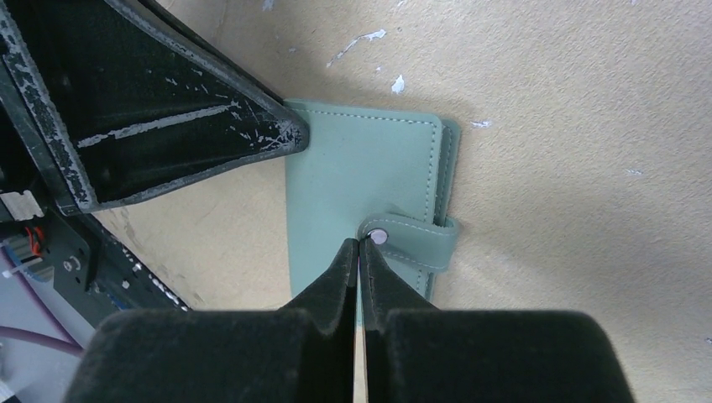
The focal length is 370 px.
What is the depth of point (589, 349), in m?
0.031
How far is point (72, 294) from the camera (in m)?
0.345
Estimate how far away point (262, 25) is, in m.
0.167
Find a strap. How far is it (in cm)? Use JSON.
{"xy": [421, 243], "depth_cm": 14.9}
